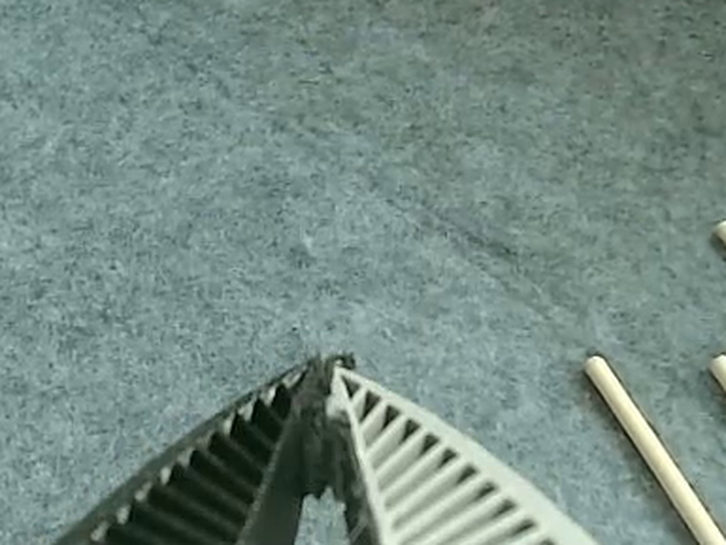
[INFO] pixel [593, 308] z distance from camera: 24.1 cm
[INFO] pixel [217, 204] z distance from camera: 25.4 cm
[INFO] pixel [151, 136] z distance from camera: 26.6 cm
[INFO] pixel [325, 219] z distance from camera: 25.3 cm
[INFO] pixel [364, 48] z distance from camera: 28.6 cm
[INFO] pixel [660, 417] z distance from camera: 22.7 cm
